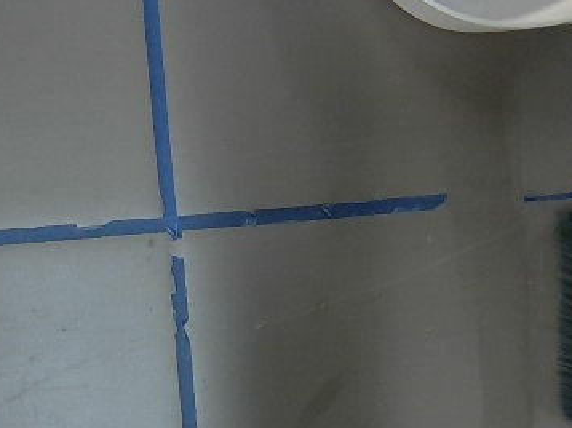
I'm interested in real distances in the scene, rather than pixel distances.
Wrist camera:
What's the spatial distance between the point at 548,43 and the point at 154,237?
~291 mm.
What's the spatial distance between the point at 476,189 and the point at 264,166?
~144 mm.
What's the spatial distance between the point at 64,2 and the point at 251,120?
~142 mm.
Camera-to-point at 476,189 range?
~508 mm.
